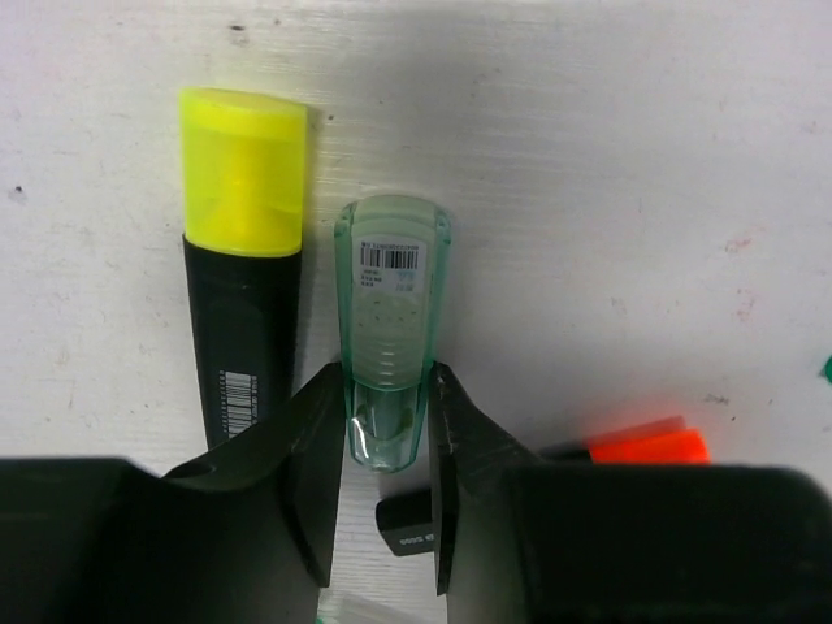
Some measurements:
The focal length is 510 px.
What's the pale teal marker's width, in cm? Something like 2.6 cm.
Looking at this photo, what's the depth of the yellow-capped highlighter, in cm? Estimated at 11.9 cm.
Quick one: depth of the pale teal marker, in cm? About 12.6 cm from the camera.
